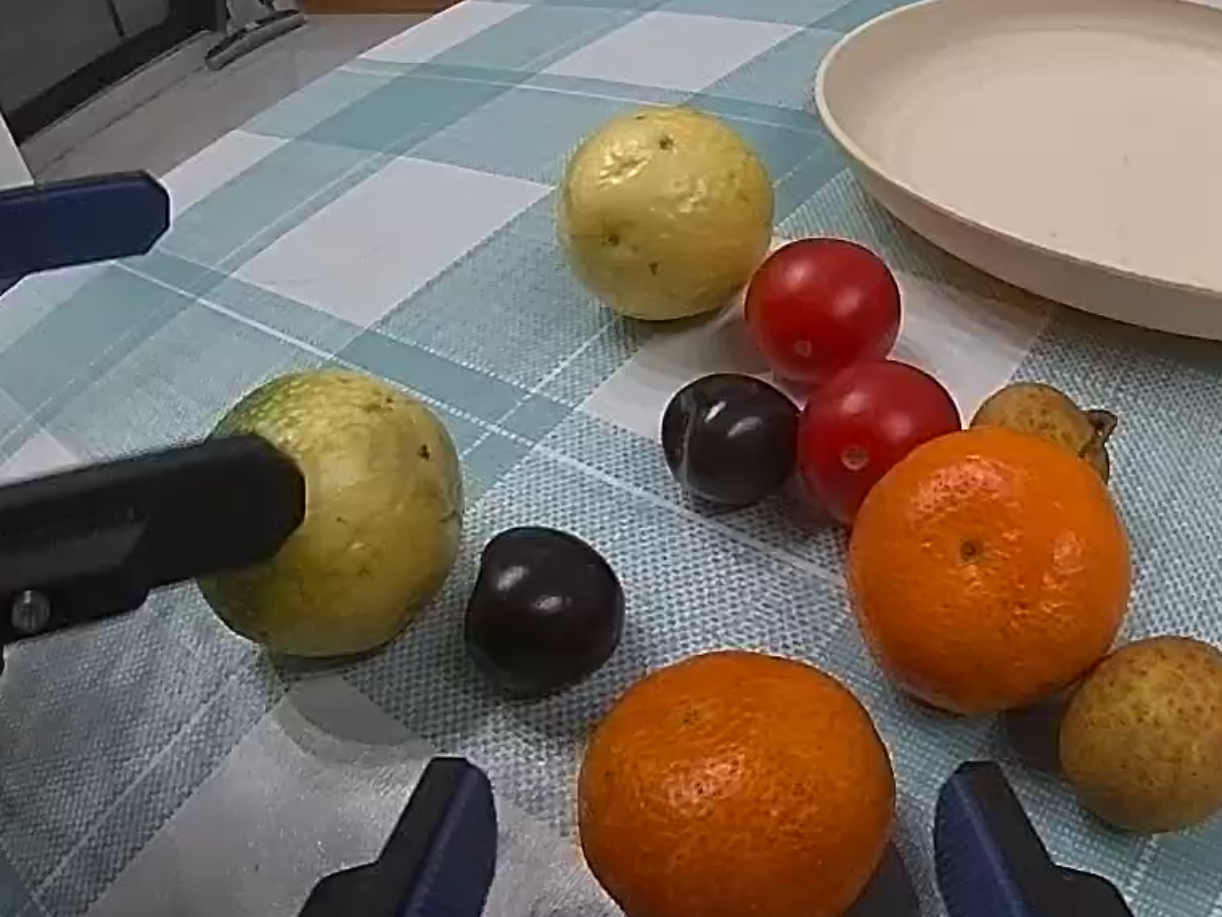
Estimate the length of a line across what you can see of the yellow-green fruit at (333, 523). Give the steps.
Physical size ≈ 4.6 cm
Opposite edges: (321, 656), (348, 370)
Apparent size = √((348 - 321)² + (656 - 370)²) = 287 px
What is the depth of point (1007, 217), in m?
0.233
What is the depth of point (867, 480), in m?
0.155
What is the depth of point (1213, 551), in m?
0.163
